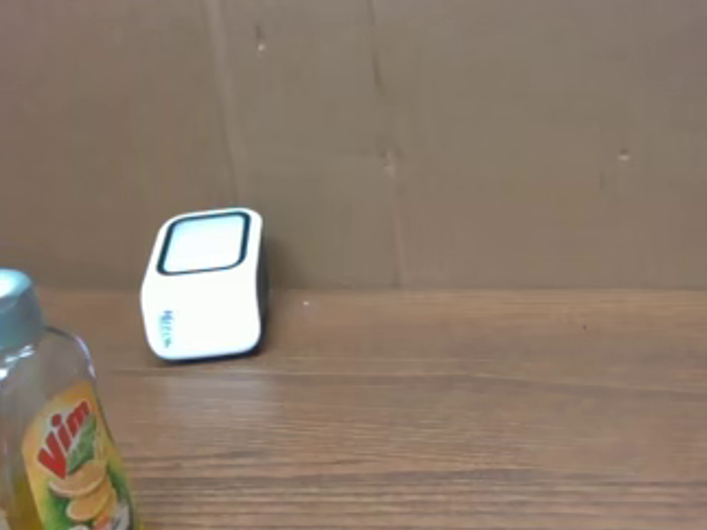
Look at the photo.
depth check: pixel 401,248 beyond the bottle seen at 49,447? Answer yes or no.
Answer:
yes
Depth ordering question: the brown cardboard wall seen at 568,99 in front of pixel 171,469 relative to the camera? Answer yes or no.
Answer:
no
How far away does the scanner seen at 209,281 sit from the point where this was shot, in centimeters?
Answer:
55.1 cm
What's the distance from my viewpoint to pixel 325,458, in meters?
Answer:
0.426 m
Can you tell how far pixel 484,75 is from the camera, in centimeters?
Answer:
56.6 cm
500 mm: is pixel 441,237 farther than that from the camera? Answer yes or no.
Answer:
yes
